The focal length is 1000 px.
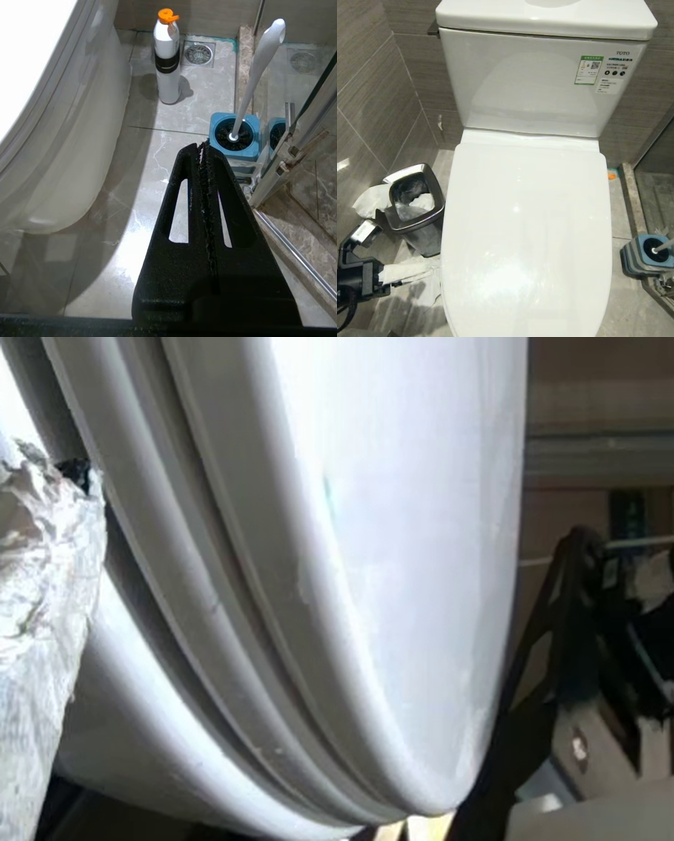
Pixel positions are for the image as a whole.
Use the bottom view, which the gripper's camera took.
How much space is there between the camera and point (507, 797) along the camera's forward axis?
506mm

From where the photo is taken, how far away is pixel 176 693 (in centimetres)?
19.0

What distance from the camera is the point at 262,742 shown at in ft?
0.69

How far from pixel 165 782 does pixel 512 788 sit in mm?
326

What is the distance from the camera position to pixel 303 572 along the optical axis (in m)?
0.17

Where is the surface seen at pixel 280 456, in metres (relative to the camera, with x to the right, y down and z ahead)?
(-0.009, -0.020, 0.153)

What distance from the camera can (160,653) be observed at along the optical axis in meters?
0.18

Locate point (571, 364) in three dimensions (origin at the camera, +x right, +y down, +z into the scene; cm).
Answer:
(38.5, -36.7, 159.7)

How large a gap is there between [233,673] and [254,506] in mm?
41

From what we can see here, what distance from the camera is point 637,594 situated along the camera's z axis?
2.196 feet

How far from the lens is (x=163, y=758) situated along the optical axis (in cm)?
20.5

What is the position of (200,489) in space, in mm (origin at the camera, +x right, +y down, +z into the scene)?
(-21, -16, 159)

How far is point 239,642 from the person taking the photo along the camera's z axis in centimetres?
18.1

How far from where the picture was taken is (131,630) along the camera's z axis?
0.17 m
